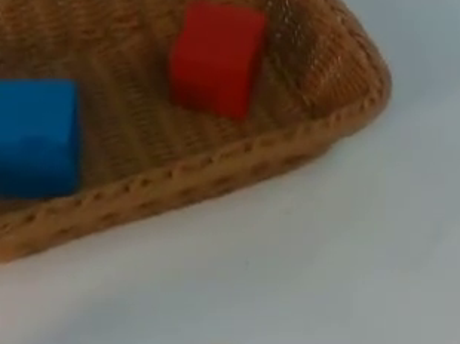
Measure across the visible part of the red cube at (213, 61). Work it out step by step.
Real size ≈ 6.8 cm
Edge pixels: (202, 110), (228, 4)
Size in pixels = √((228 − 202)² + (110 − 4)²) = 109 px
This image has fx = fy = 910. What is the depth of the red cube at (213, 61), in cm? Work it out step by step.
Distance = focal length × real size ÷ size in pixels = 910 × 6.8 ÷ 109 = 56.8 cm
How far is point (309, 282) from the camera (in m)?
0.517
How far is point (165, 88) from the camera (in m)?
0.593
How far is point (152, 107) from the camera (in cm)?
58.2
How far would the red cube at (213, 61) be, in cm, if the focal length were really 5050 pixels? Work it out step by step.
Distance = focal length × real size ÷ size in pixels = 5050 × 6.8 ÷ 109 = 315.0 cm
